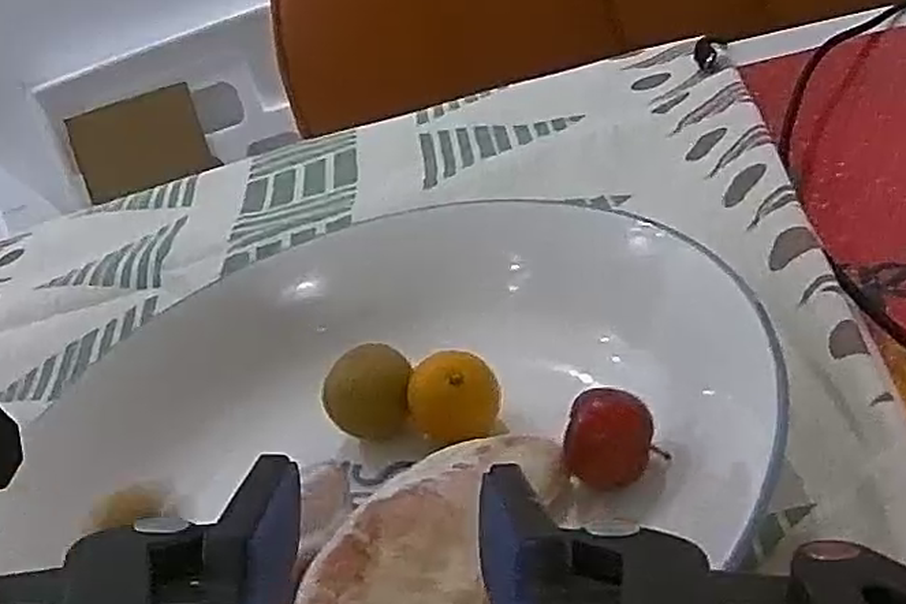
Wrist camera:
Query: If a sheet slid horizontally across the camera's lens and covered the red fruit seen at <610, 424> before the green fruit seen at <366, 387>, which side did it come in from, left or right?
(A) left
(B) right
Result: B
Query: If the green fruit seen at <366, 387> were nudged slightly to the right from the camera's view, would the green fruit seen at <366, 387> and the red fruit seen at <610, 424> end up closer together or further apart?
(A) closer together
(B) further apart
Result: A
